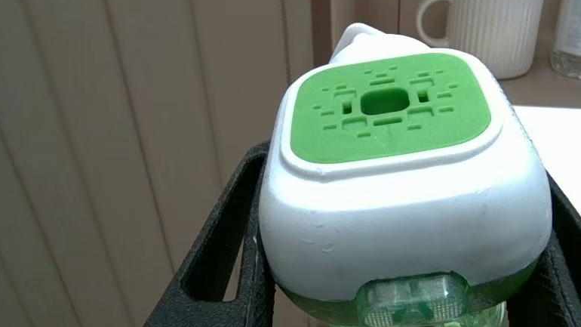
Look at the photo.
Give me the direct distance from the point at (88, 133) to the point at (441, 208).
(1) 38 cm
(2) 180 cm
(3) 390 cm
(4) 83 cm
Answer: (4) 83 cm
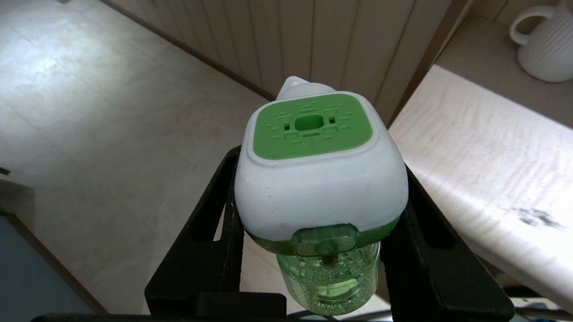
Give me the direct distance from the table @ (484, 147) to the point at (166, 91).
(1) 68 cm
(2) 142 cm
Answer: (2) 142 cm
